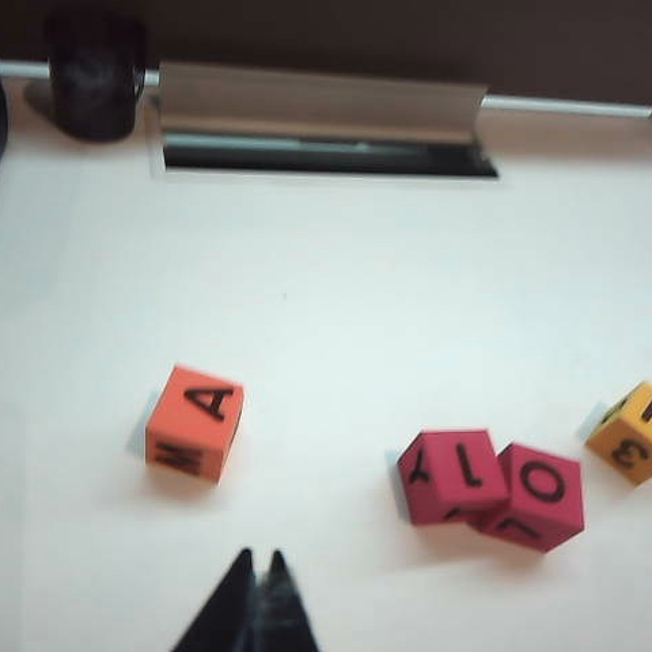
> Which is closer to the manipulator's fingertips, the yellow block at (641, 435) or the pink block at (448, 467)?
the pink block
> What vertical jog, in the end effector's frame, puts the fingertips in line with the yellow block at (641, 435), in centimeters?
down: 21.2 centimeters
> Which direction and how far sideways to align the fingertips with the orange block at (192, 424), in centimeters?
left: 7.3 centimeters
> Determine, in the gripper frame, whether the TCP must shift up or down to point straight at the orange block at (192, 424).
down
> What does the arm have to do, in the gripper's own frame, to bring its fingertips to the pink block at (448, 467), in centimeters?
right: 9.1 centimeters, down: 19.6 centimeters, forward: 24.5 centimeters
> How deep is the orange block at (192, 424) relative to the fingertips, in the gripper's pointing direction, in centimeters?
24.1 centimeters
